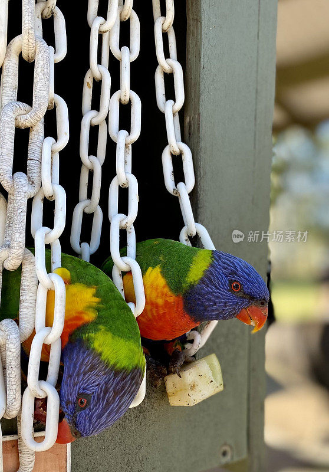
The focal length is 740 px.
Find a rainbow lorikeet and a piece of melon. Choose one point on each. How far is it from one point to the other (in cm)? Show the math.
Rainbow lorikeet: at (191, 291), depth: about 45.8 cm
Piece of melon: at (194, 382), depth: about 45.9 cm
Gap across the image: about 5.7 cm
Depth gap = 45.9 - 45.8 = 0.1 cm
Distance = sqrt(gap across the image^2 + depth gap^2) = sqrt(5.7^2 + 0.1^2) = 5.7 cm
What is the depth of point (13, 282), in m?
0.427
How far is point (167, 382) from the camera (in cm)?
46.9
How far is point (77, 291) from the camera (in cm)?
41.5
